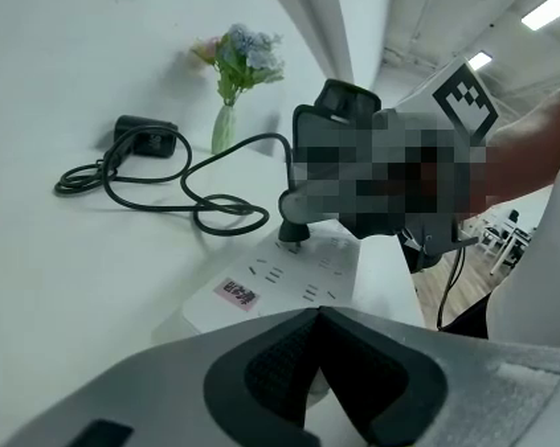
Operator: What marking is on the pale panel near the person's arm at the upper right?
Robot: A black-and-white pixelated square marker
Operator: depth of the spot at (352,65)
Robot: Around 1259 mm
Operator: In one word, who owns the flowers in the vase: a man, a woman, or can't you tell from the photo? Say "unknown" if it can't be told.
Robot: Unknown
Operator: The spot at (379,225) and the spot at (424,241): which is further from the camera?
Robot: The spot at (379,225)
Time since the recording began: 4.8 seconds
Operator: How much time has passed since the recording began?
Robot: 4.8 seconds have passed since the recording began.
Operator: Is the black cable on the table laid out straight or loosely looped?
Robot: The black cable is loosely looped.
